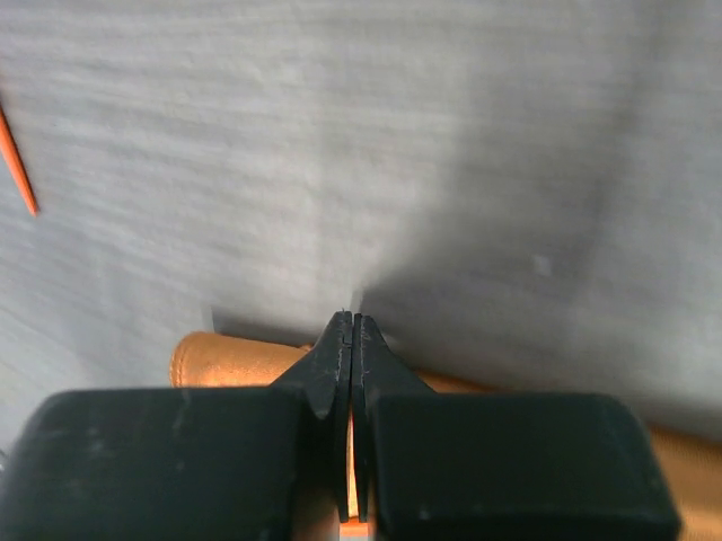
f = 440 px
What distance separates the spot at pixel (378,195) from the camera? approximately 13.4 cm
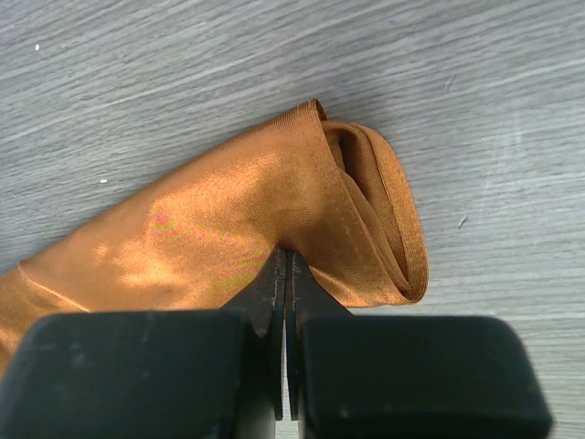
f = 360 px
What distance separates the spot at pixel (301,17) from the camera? approximately 12.5 cm
